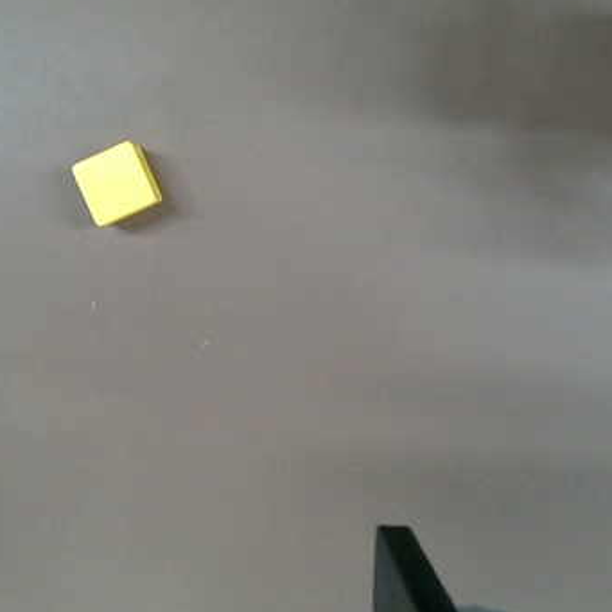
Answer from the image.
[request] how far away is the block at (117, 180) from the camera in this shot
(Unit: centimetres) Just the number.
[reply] 51
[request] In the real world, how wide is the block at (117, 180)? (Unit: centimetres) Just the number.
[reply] 5
